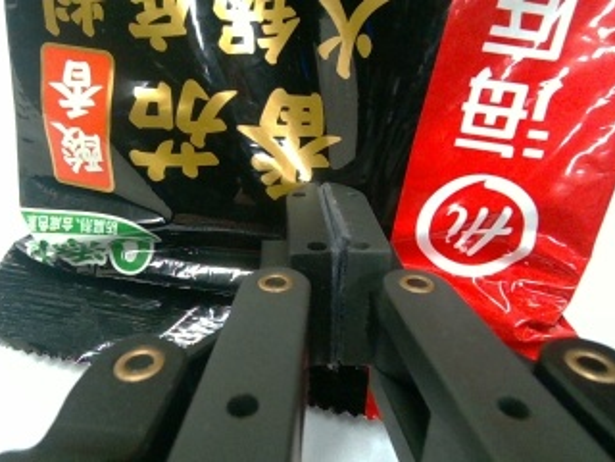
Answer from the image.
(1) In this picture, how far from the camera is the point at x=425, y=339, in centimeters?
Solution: 6.3 cm.
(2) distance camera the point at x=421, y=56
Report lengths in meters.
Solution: 0.118 m.
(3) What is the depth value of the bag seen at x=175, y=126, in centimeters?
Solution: 12.8 cm.
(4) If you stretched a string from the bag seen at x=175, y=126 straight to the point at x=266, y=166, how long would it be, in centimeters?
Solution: 3.2 cm.
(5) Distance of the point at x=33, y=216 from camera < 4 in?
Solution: No.
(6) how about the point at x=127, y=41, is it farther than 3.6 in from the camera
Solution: Yes.
